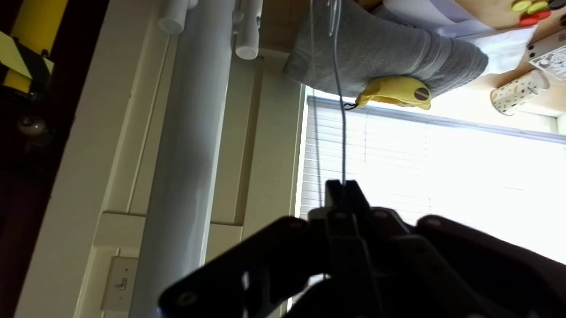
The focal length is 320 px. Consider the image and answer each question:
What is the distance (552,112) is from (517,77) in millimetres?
297

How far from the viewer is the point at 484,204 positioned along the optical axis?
92.3cm

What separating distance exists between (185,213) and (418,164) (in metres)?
0.850

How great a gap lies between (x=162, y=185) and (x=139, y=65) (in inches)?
30.57

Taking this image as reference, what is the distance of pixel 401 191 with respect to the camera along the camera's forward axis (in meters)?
0.887

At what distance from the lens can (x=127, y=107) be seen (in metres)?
0.817

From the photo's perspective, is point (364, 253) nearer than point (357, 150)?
Yes

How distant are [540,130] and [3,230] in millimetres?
1481

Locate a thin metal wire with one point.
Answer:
(341,101)

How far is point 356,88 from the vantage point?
0.790 meters

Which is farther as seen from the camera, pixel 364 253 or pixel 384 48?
pixel 384 48

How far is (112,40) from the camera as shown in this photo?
0.854 meters

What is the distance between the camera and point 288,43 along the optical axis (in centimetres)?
87.7

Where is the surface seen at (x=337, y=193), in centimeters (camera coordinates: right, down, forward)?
(2.4, 1.5, 14.8)

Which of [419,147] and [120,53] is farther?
[419,147]

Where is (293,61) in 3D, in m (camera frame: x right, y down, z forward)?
(0.020, -0.241, 0.782)

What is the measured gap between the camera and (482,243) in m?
0.107

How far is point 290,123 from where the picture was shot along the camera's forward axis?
856 millimetres
